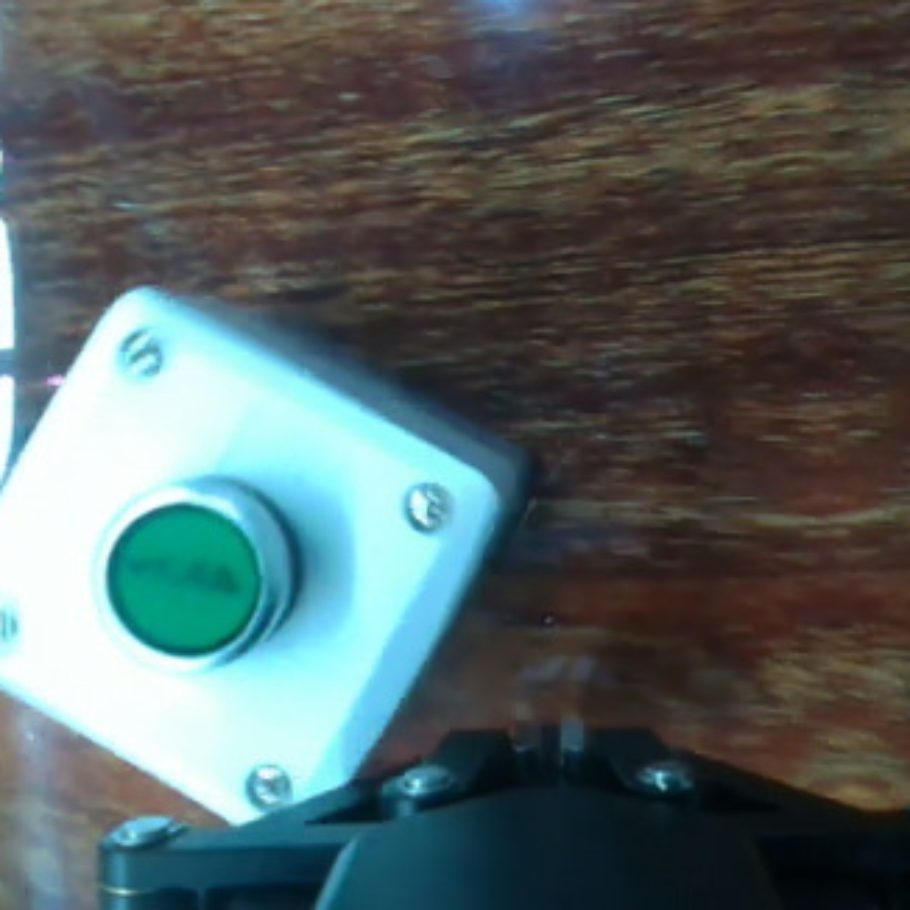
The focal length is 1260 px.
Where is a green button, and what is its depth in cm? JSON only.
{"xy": [185, 579], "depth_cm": 19.5}
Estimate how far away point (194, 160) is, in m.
0.280
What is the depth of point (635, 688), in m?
0.277
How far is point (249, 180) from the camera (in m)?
0.280
